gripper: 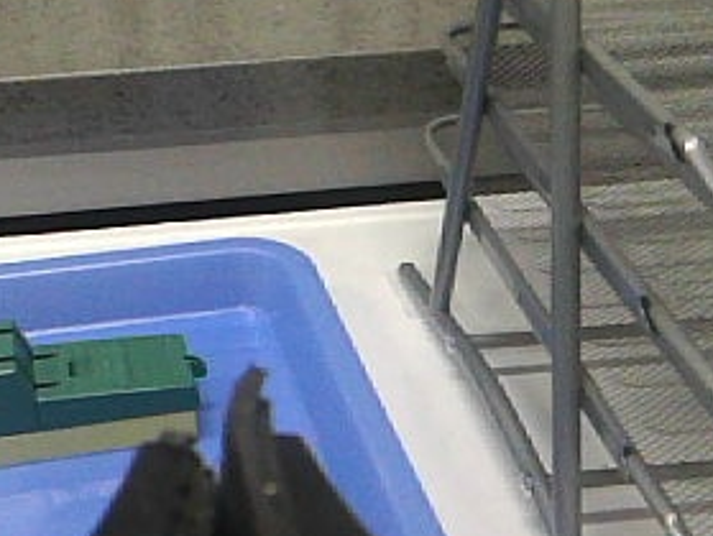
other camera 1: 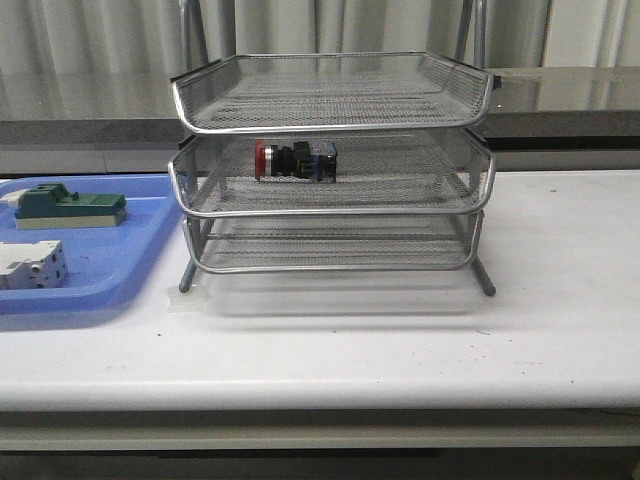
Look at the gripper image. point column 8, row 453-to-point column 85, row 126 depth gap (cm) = 16.4
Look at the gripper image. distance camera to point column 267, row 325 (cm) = 61.8
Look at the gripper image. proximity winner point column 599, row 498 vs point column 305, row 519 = point column 305, row 519
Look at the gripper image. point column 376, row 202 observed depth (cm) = 75.1
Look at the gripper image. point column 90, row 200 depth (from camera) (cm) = 70.8
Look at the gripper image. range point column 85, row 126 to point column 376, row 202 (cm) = 18.1
